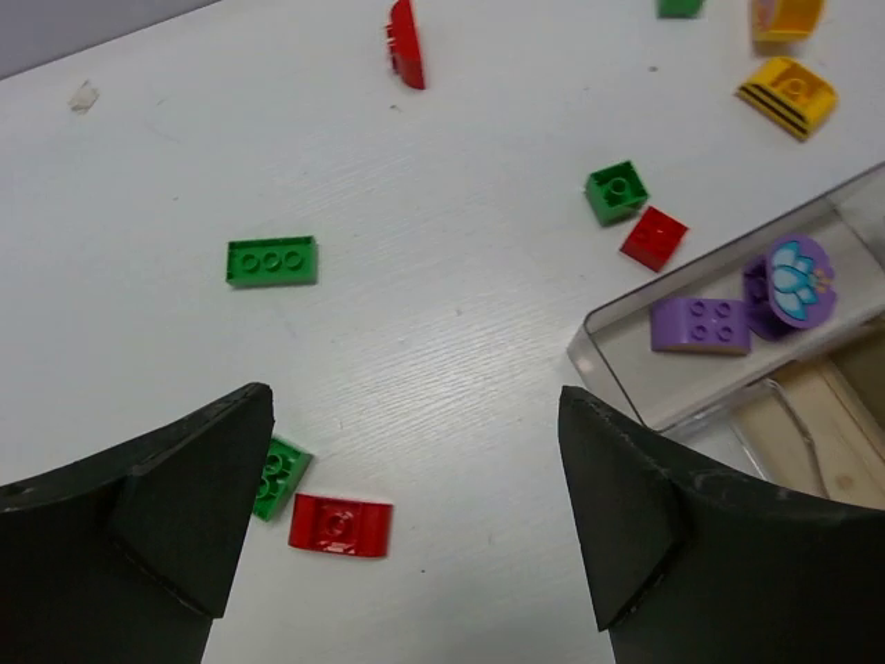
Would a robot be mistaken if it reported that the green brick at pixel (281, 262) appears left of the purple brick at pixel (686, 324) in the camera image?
no
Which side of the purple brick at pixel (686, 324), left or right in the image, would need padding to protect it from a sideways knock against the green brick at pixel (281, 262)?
left
